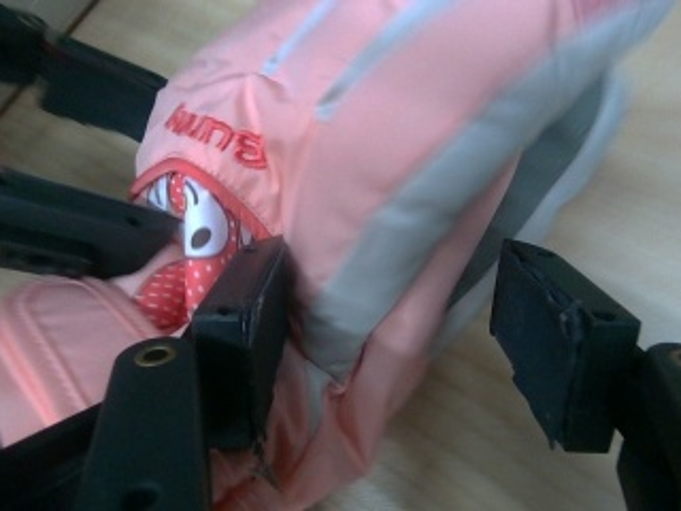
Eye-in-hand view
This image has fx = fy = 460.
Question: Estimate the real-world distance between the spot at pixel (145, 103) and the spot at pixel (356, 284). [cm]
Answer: 10.9 cm

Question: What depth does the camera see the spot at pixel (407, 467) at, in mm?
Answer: 130 mm

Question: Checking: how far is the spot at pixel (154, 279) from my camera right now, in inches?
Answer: 3.6 in

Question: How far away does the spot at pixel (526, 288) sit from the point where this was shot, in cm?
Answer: 8.4 cm

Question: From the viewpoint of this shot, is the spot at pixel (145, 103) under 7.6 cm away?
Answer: no

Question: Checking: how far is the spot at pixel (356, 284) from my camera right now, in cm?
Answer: 8.3 cm

